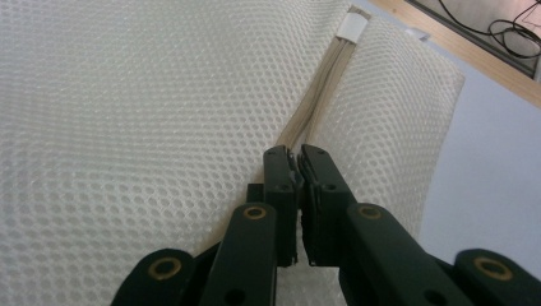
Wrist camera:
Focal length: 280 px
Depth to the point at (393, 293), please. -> Around 4.7 cm
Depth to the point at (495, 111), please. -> Around 17.0 cm
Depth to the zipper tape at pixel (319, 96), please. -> Around 12.3 cm
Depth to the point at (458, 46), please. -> Around 22.4 cm
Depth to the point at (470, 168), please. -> Around 14.7 cm
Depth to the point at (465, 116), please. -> Around 16.2 cm
